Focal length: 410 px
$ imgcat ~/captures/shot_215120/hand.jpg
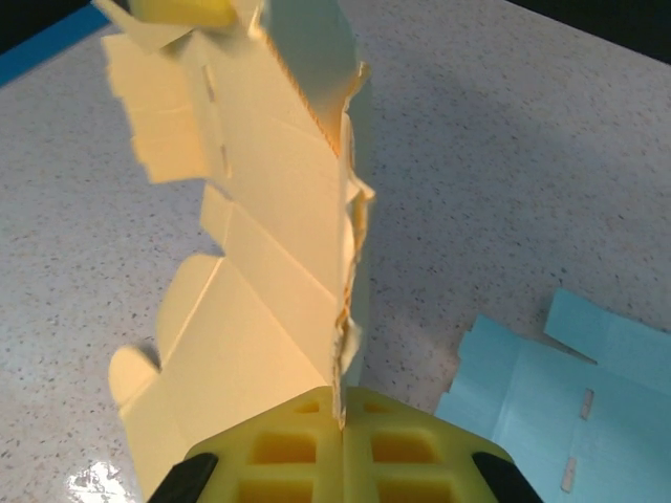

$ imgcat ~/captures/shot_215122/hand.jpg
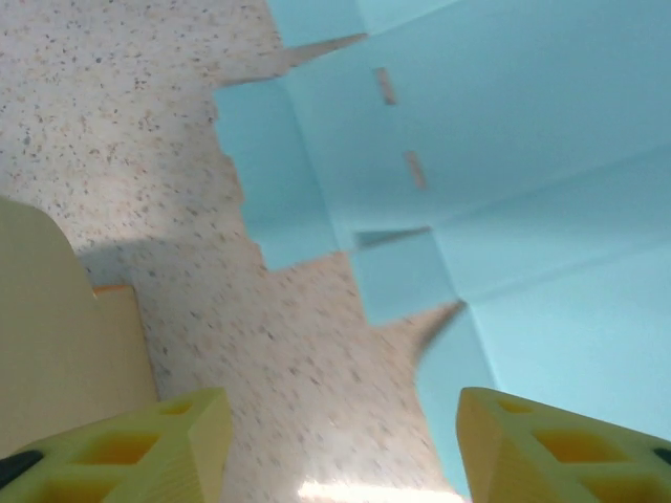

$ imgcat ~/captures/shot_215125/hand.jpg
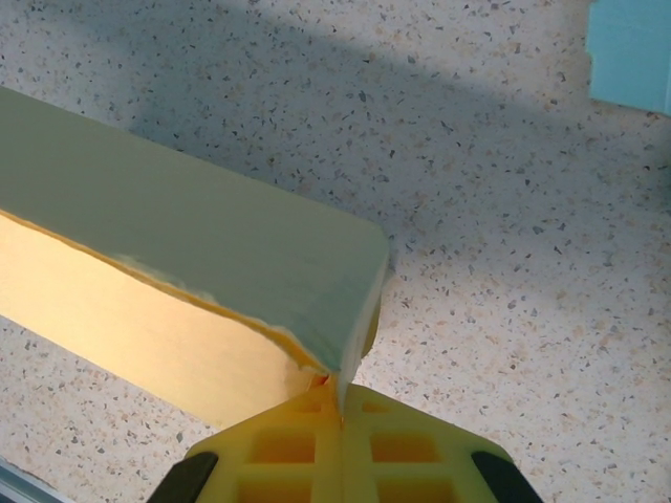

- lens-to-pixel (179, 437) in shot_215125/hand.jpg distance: 0.211 meters
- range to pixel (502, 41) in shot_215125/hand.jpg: 0.175 meters
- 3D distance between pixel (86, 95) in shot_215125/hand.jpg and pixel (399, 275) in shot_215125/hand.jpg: 0.185 meters
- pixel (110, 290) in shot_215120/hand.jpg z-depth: 0.343 meters
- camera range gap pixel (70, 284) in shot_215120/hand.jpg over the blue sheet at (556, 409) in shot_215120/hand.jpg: 0.088 meters
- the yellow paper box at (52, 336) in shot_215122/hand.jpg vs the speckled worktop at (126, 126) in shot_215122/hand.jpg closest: The yellow paper box
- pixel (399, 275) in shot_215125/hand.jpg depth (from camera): 0.188 meters
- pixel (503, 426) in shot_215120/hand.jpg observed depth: 0.261 meters
